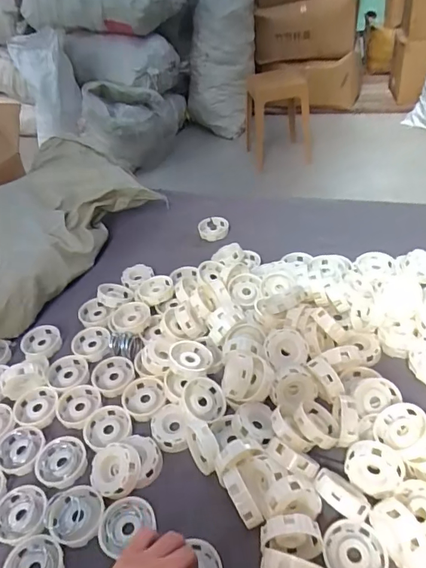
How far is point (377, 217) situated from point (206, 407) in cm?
57.0

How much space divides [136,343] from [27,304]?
0.632 ft

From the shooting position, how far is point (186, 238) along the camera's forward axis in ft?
2.846

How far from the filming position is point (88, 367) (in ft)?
2.115

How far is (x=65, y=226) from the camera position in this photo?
781 mm

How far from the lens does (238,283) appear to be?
2.356 ft

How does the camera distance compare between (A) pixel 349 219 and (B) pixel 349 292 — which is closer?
(B) pixel 349 292

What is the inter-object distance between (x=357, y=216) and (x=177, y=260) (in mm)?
387

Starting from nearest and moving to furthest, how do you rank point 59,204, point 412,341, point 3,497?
point 3,497 < point 412,341 < point 59,204

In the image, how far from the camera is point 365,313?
0.633m

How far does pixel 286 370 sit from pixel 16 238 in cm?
45.9

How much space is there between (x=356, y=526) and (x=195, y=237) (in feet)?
1.856

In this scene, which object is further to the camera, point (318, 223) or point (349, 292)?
point (318, 223)

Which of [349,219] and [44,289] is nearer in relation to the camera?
[44,289]

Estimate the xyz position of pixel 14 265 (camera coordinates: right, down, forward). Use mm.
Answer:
(-302, -28, 668)

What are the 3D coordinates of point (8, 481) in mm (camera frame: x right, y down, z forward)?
(-250, 241, 537)

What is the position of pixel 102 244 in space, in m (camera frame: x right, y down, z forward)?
(-0.208, -0.075, 0.824)

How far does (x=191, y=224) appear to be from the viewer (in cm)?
87.0

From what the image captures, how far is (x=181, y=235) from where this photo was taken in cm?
86.8

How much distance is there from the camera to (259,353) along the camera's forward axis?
591 millimetres

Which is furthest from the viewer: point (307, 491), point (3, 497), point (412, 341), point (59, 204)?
point (59, 204)

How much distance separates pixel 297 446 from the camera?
50.1 centimetres

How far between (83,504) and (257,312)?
336 mm
